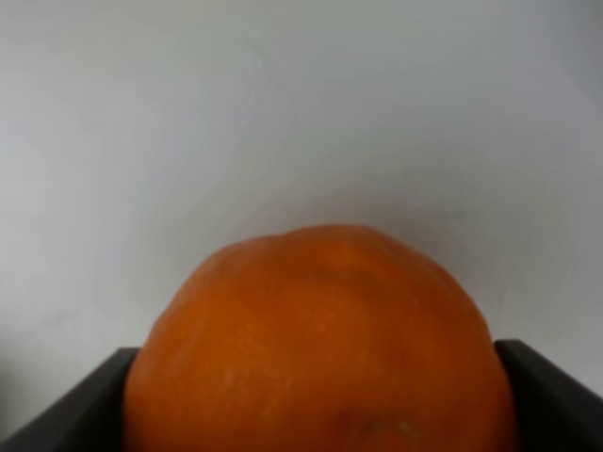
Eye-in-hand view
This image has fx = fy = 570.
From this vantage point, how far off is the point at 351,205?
around 16.0 centimetres
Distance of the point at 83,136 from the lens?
around 14.9 centimetres
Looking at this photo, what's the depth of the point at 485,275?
around 16.9 centimetres
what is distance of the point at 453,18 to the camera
around 15.1 centimetres
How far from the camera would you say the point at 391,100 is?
around 15.5 centimetres
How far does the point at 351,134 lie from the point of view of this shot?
around 15.6 centimetres
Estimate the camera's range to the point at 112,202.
around 15.4 centimetres
